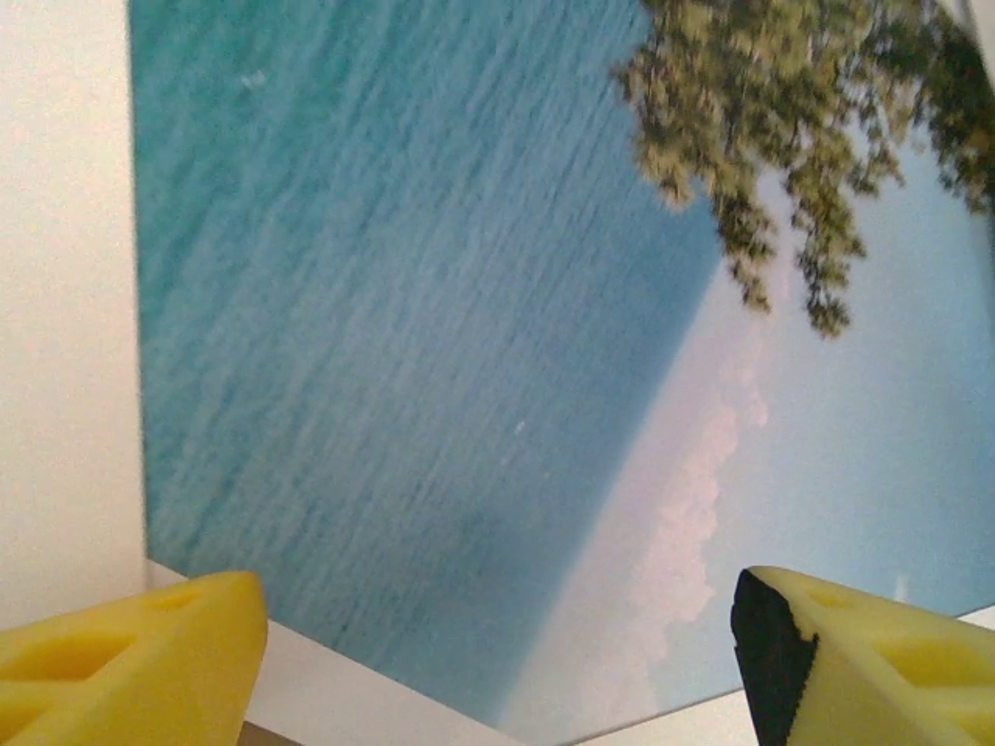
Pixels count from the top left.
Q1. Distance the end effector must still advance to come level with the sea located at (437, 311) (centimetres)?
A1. 5.1cm forward.

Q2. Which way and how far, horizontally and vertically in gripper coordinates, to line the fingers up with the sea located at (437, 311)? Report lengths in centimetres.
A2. Shift 1.3cm left and 2.8cm up.

